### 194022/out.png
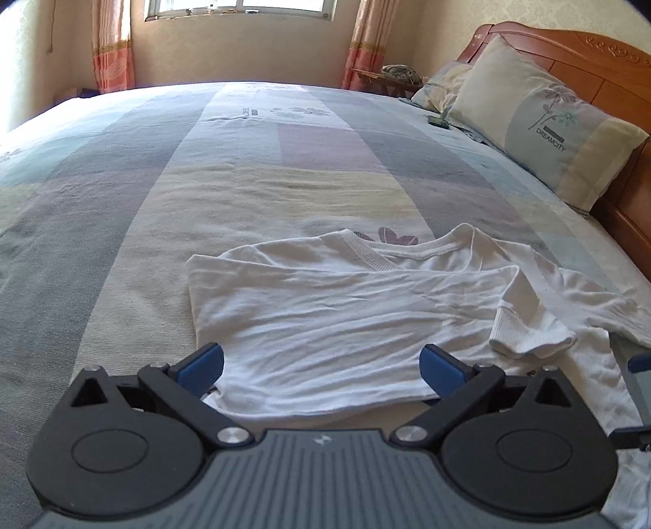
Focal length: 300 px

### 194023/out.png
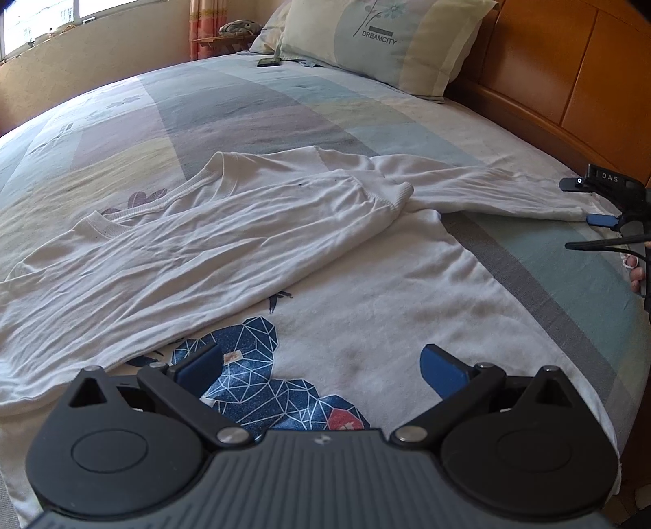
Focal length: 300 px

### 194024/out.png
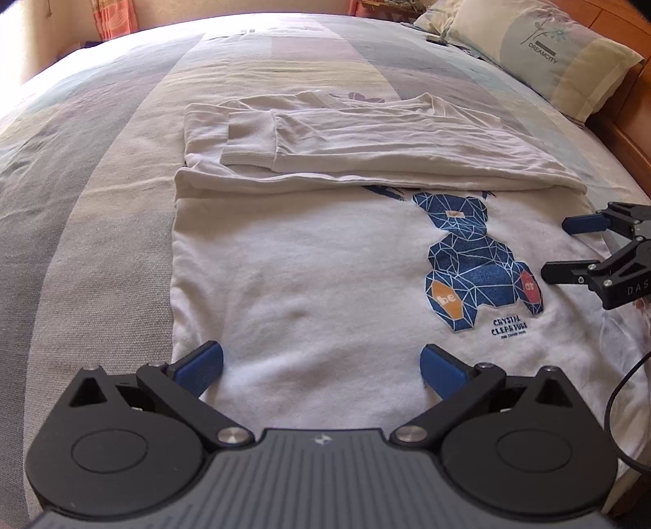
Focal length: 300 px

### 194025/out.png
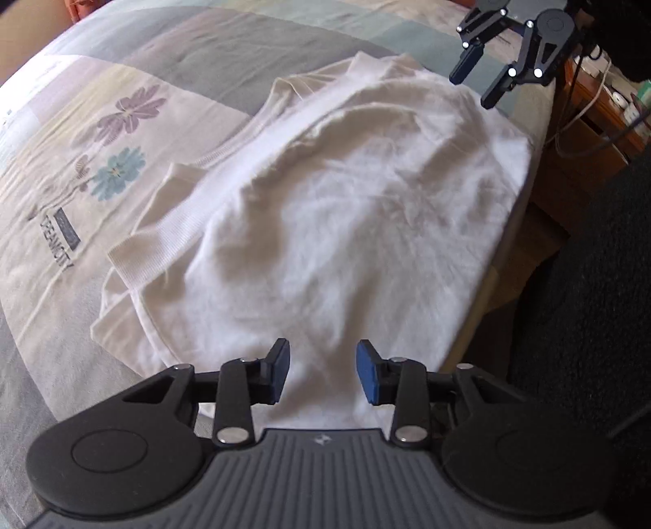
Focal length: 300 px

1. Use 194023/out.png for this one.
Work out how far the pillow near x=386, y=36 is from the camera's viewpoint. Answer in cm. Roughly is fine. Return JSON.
{"result_cm": 57}
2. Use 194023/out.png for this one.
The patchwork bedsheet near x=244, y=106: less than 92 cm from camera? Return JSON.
{"result": true}
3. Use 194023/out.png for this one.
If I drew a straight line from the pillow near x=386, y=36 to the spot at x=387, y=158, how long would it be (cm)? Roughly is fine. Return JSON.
{"result_cm": 51}
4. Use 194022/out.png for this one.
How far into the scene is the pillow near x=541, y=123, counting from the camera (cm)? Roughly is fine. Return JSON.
{"result_cm": 61}
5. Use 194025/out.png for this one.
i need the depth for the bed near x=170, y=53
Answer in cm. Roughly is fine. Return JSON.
{"result_cm": 39}
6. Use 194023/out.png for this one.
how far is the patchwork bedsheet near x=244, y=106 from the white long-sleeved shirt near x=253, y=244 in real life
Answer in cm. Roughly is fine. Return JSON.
{"result_cm": 37}
